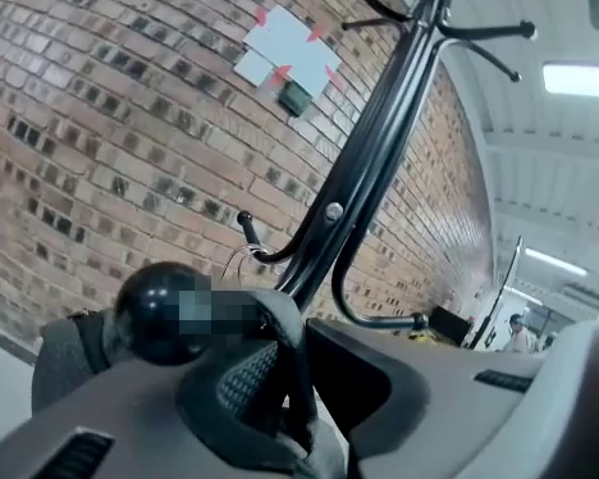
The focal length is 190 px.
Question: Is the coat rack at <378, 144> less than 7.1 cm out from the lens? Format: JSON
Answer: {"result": false}

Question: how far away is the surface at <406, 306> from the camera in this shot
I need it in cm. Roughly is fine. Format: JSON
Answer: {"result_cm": 139}

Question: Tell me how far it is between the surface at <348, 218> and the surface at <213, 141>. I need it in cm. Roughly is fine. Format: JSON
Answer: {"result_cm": 51}

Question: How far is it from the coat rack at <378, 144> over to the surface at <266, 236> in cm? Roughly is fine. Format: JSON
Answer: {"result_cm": 55}

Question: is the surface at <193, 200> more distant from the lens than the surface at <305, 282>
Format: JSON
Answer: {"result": true}

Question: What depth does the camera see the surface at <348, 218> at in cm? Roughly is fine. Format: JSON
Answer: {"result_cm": 15}

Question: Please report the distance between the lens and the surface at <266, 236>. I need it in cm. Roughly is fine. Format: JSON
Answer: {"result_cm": 66}

